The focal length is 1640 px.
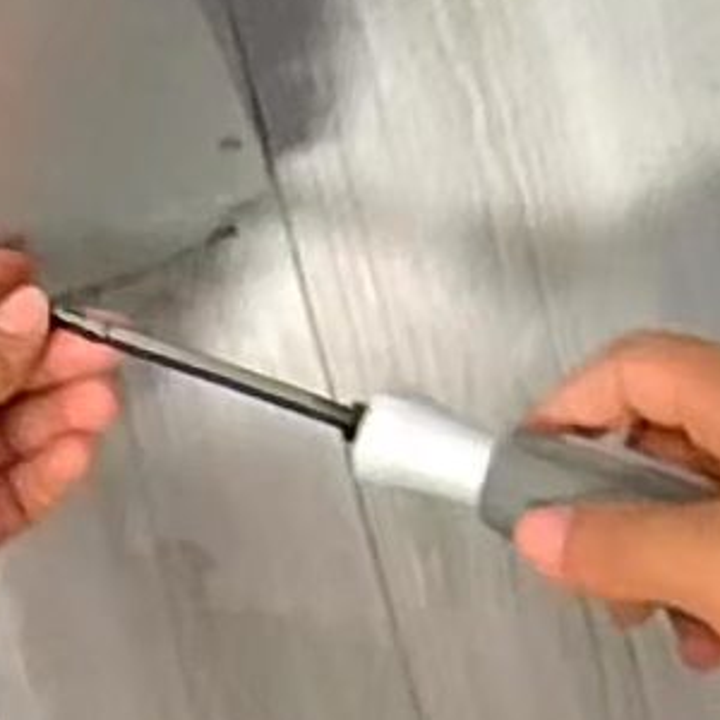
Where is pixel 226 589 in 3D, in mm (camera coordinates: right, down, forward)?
(-45, 77, 544)

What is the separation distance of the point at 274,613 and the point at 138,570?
0.05 m

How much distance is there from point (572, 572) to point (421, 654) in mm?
185

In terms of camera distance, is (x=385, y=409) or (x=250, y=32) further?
(x=250, y=32)

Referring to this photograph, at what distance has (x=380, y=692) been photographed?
0.54m

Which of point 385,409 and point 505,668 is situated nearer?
point 385,409

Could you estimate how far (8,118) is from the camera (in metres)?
0.48

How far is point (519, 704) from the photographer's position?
537 mm

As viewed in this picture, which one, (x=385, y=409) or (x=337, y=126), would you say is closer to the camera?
(x=385, y=409)

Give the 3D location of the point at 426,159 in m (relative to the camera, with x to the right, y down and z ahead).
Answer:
(0.021, -0.064, 0.533)

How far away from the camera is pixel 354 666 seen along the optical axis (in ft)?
1.77

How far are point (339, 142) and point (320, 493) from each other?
0.372 feet

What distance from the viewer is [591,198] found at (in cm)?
52.9

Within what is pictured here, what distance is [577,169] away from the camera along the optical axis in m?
0.53

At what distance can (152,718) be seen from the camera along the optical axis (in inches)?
21.57

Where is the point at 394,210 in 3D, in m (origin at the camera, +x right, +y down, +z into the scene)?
(0.011, -0.048, 0.534)

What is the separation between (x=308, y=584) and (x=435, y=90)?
0.17 m

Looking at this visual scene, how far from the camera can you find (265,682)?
54.5 centimetres

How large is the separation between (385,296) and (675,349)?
173 mm

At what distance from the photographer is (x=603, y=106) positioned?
52.8 centimetres

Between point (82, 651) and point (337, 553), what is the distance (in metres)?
0.09
